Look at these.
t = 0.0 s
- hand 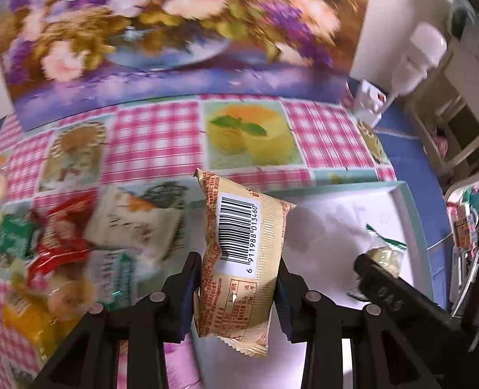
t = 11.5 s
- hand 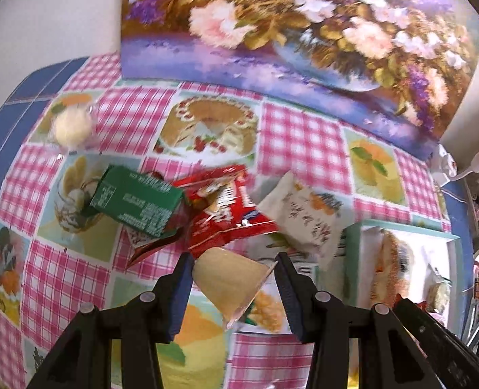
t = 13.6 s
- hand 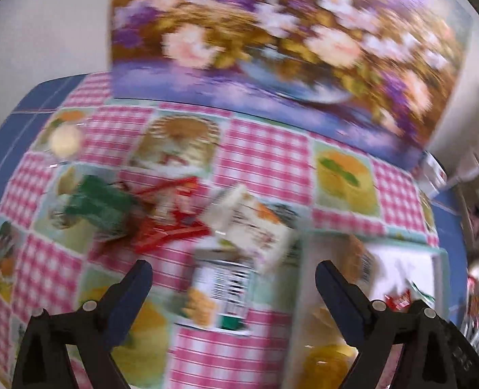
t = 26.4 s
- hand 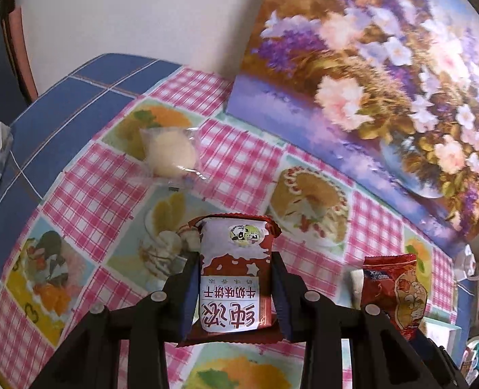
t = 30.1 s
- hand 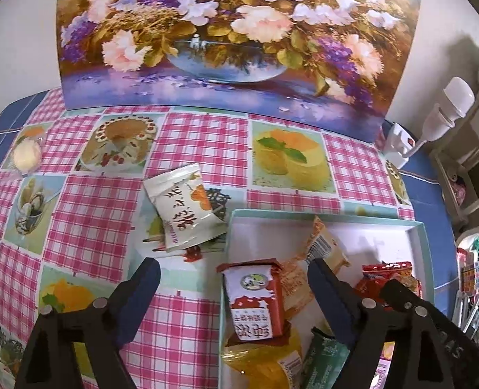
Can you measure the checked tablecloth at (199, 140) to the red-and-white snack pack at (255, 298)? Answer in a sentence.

From the checked tablecloth at (199, 140) to the red-and-white snack pack at (255, 298) it is 0.21 meters.

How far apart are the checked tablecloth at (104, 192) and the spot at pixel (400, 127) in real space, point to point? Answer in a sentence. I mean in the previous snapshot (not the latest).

The distance from the checked tablecloth at (104, 192) to the spot at pixel (400, 127) is 0.40 meters.

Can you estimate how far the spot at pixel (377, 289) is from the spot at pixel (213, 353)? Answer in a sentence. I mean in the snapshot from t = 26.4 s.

The 3D distance between the spot at pixel (213, 353) and the spot at pixel (377, 289) comes to 0.16 meters.

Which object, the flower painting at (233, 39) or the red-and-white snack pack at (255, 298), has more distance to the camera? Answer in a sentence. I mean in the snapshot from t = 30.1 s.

Of the flower painting at (233, 39) and the red-and-white snack pack at (255, 298), the more remote from the camera is the flower painting.

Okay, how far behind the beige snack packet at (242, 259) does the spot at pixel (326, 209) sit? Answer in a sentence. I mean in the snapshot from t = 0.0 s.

The front-to-back separation from the beige snack packet at (242, 259) back to the spot at pixel (326, 209) is 0.13 meters.

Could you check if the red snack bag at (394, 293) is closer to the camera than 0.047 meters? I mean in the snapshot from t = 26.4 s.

No.

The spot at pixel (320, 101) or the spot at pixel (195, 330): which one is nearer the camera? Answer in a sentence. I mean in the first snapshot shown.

For the spot at pixel (320, 101) versus the spot at pixel (195, 330), closer to the camera is the spot at pixel (195, 330).

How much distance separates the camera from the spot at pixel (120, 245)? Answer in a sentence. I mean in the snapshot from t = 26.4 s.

The camera sees the spot at pixel (120, 245) at a depth of 0.19 meters.

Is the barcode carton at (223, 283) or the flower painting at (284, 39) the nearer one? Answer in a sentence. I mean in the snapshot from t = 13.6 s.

Measured from the camera, the closer of the barcode carton at (223, 283) and the flower painting at (284, 39) is the barcode carton.

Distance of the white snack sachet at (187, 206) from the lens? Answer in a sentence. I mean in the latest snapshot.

The white snack sachet at (187, 206) sits 0.20 meters from the camera.

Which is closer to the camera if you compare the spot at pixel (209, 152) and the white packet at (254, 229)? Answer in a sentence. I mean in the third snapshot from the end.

Of the spot at pixel (209, 152) and the white packet at (254, 229), the lower depth value goes to the white packet at (254, 229).

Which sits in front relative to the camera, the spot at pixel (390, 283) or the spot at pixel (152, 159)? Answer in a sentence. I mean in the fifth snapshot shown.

Of the spot at pixel (152, 159) and the spot at pixel (390, 283), the one nearer the lens is the spot at pixel (390, 283).

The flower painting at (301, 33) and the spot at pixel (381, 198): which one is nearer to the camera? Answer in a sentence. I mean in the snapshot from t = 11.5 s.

Depth-wise, of the flower painting at (301, 33) and the spot at pixel (381, 198), the nearer is the flower painting at (301, 33).

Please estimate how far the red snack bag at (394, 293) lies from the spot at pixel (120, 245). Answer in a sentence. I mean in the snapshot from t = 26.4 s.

The segment joining the red snack bag at (394, 293) and the spot at pixel (120, 245) has a length of 0.25 meters.

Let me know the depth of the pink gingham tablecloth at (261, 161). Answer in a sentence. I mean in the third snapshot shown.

The pink gingham tablecloth at (261, 161) has a depth from the camera of 0.27 meters.

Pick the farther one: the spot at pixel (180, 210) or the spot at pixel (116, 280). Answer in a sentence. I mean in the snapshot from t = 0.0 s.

Ranking the spot at pixel (180, 210) and the spot at pixel (116, 280) by depth, the farther comes out as the spot at pixel (180, 210).

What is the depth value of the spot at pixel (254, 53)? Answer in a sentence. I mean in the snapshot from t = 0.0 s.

The spot at pixel (254, 53) lies at roughly 0.24 meters from the camera.

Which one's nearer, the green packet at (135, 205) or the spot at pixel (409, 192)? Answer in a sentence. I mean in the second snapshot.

Weighing the green packet at (135, 205) against the spot at pixel (409, 192) for camera distance, the nearer is the green packet at (135, 205).

